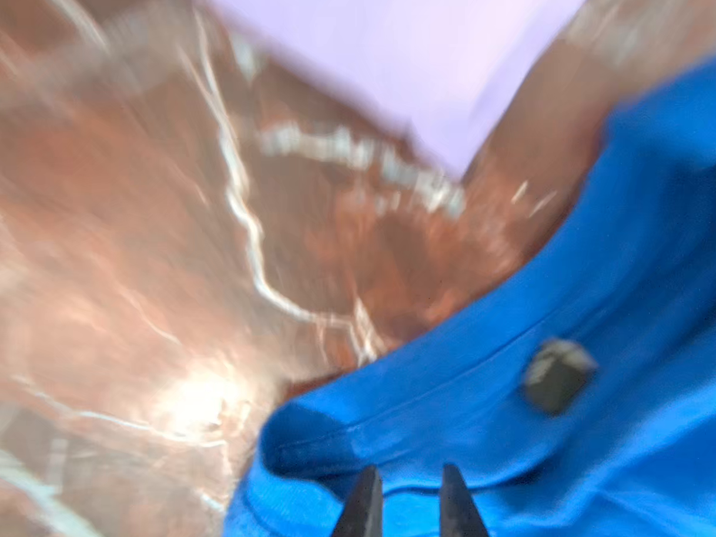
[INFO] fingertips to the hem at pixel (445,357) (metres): 0.034
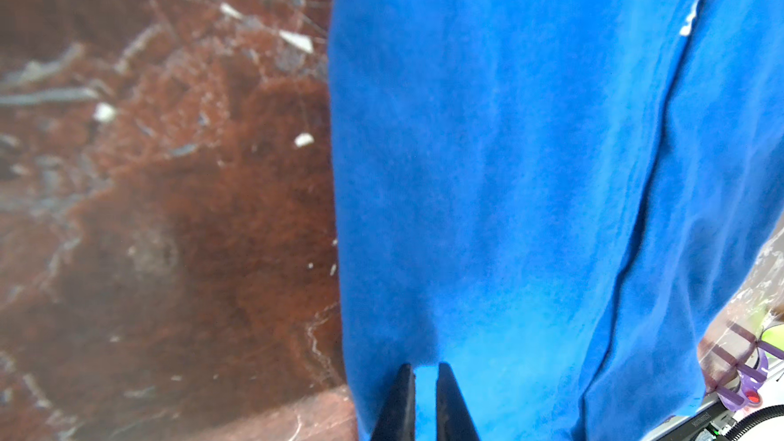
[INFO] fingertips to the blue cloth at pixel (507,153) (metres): 0.071
